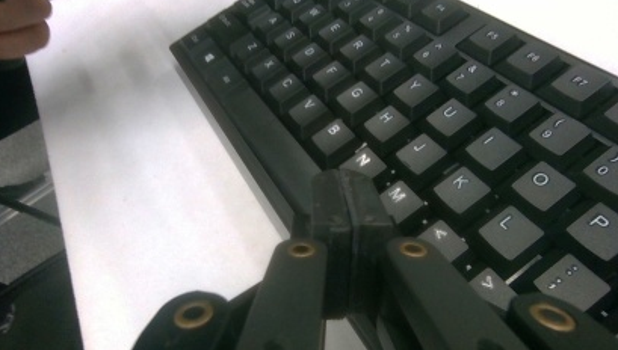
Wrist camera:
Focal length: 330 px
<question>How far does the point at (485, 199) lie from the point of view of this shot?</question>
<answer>10.5 cm</answer>
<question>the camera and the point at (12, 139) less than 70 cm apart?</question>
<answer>No</answer>
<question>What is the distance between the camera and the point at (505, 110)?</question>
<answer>11.7 cm</answer>
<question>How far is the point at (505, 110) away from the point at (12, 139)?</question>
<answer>170.0 cm</answer>
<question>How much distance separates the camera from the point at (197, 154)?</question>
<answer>17.0 cm</answer>
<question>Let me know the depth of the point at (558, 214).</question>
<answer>9.8 cm</answer>
